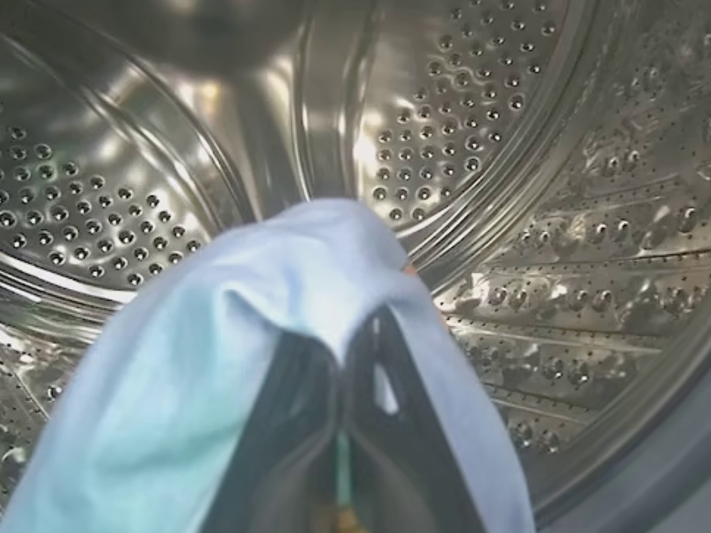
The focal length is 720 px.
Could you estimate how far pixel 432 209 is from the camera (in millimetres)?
433

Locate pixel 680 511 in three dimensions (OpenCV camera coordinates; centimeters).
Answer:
(8.5, 6.4, 19.6)

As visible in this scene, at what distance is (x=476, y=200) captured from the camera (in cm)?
44.4

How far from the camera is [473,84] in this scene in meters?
0.41

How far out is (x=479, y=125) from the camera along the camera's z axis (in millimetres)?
419

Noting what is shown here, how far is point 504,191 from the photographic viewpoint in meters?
0.45

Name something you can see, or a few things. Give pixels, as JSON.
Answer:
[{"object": "perforated steel drum", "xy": [9, 163]}]

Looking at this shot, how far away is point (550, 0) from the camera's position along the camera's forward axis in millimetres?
379

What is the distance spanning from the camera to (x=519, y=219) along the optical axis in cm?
44.3

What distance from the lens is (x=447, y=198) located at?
0.44m
